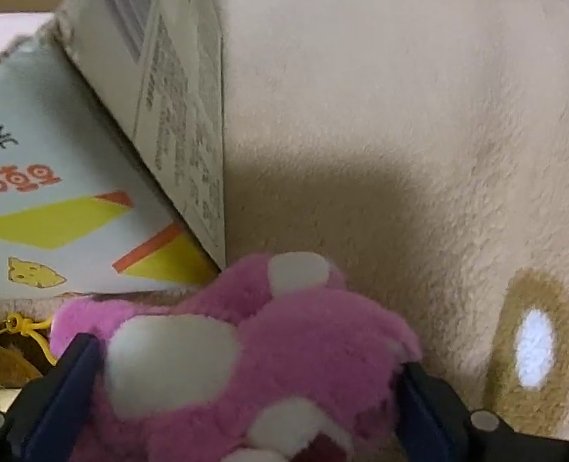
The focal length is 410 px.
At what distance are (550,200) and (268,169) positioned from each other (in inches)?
4.99

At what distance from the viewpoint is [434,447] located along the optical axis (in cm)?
7.3

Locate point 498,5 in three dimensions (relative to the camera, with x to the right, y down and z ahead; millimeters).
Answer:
(142, -142, 206)

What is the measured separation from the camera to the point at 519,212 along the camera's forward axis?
0.151m

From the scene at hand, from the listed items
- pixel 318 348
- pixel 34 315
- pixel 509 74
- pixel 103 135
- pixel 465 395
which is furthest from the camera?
pixel 509 74

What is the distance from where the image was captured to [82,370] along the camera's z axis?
0.297 feet

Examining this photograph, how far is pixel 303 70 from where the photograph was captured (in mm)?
193

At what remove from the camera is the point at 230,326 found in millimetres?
106

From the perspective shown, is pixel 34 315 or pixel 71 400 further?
pixel 34 315

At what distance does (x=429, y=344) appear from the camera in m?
0.136

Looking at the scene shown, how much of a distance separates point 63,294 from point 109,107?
0.109m

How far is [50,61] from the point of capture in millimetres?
50

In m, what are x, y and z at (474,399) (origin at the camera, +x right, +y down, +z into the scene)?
(0.070, 0.060, 0.127)

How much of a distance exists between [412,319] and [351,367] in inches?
2.31

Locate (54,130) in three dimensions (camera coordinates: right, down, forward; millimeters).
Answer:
(-41, -18, 63)

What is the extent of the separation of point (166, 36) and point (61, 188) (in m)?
0.053

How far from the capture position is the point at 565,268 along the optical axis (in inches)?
5.51

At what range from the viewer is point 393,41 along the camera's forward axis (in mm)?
197

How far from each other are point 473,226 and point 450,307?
0.035m

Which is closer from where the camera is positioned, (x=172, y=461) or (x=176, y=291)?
(x=172, y=461)

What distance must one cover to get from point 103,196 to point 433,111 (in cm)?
15.1

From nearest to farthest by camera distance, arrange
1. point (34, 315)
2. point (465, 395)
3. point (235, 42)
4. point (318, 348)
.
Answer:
point (318, 348)
point (465, 395)
point (34, 315)
point (235, 42)
